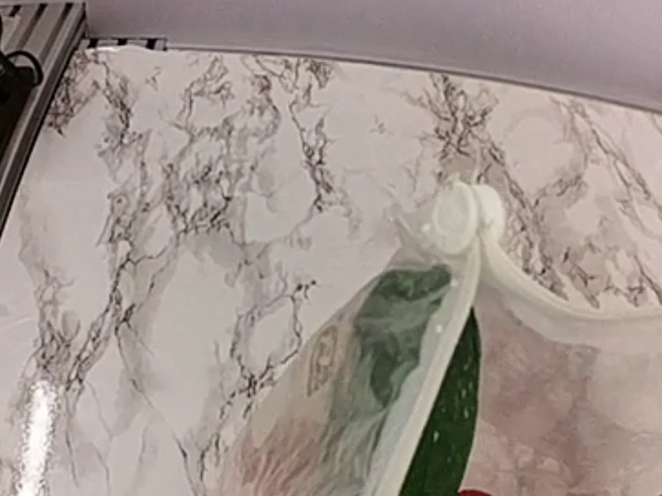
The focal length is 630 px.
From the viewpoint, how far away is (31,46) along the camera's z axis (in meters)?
0.54

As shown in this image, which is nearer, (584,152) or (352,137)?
(352,137)

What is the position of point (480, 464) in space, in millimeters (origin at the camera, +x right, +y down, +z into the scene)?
(90, 128, 354)

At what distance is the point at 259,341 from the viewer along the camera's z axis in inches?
15.17

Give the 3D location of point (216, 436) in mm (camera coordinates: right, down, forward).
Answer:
(-66, 107, 345)

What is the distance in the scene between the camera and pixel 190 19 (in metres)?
0.62

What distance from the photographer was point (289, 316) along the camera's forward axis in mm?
400

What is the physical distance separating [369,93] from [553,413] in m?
0.32

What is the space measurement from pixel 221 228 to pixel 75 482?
198 millimetres

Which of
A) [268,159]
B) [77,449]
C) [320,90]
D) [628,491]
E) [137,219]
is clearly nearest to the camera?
[77,449]

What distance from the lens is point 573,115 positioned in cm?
57.9

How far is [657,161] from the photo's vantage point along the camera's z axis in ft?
1.84

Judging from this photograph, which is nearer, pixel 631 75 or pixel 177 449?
pixel 177 449

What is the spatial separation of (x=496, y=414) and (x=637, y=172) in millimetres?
310

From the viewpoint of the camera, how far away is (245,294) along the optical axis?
1.329 ft

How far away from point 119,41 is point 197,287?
1.037ft

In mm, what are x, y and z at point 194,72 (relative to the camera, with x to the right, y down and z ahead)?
(-121, -157, 537)

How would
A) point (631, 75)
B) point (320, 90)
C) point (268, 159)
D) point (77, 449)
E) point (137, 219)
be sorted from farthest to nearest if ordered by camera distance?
1. point (631, 75)
2. point (320, 90)
3. point (268, 159)
4. point (137, 219)
5. point (77, 449)

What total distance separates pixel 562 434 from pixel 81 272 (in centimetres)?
33.2

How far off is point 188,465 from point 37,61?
0.41 m

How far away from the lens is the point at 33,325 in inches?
14.56

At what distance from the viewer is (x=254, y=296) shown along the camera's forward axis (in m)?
0.41

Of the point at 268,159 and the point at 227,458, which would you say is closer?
the point at 227,458
